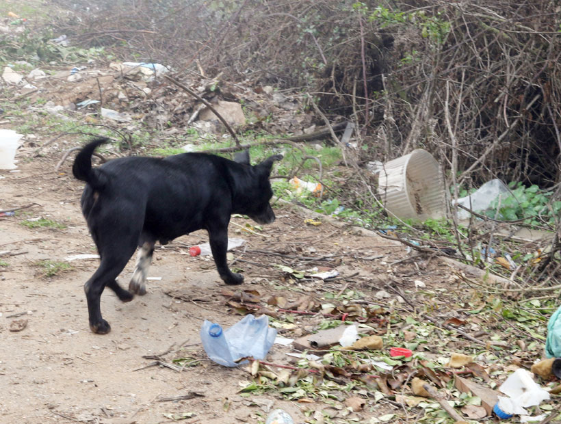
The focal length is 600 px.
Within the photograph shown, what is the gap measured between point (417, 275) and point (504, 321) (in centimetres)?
108

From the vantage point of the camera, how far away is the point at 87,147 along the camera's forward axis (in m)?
3.61

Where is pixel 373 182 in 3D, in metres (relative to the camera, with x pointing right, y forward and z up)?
(1.20, 7.72, 0.38)

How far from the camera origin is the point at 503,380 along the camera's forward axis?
3.61 metres

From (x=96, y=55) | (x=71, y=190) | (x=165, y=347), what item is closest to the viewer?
(x=165, y=347)

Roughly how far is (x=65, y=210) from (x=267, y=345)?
12.2ft

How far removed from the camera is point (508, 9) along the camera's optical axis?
7.50 m

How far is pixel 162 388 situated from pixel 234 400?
39 cm

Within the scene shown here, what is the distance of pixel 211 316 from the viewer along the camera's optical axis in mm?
4312

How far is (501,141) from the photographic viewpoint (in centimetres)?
765

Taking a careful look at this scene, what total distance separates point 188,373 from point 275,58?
31.5 feet

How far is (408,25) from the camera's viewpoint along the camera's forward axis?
868cm

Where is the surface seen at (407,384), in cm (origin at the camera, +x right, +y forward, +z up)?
(73, 347, -100)

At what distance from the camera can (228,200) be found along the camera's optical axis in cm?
481

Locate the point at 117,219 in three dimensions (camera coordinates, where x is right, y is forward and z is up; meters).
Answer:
(-1.03, 3.79, -0.05)

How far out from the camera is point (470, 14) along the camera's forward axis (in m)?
7.11

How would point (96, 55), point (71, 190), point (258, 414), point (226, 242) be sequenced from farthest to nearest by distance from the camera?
point (96, 55) > point (71, 190) > point (226, 242) > point (258, 414)

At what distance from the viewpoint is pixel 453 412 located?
3146 millimetres

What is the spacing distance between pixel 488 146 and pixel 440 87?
3.49ft

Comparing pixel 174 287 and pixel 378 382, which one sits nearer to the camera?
pixel 378 382

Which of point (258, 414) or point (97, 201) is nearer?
point (258, 414)

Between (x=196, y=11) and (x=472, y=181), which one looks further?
(x=196, y=11)

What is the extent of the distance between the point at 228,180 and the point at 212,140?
500 centimetres
